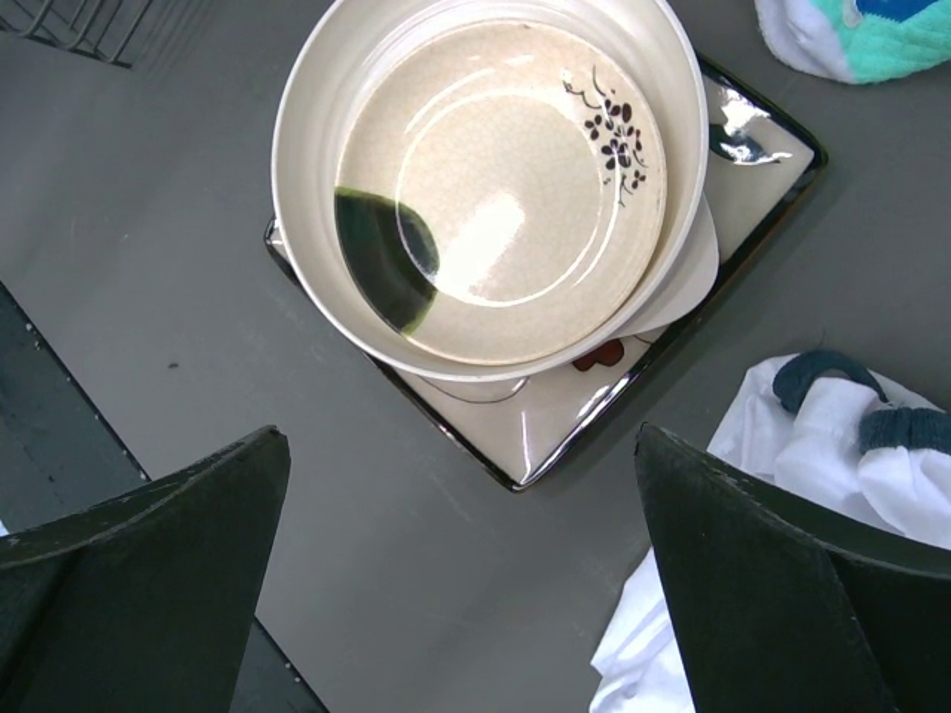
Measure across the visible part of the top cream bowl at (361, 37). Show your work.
Real span ≈ 19.4 cm
Edge pixels: (274, 190), (700, 190)
Span in pixels = 700 - 274 = 426 px
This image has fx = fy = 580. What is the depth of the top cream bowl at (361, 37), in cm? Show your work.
Depth = focal length * real span / span in pixels = 580 * 19.4 / 426 = 26.4 cm
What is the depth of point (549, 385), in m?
0.285
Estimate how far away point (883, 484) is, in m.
0.199
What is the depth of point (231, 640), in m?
0.113
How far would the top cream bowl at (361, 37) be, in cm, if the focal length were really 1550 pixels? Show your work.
Depth = focal length * real span / span in pixels = 1550 * 19.4 / 426 = 70.6 cm
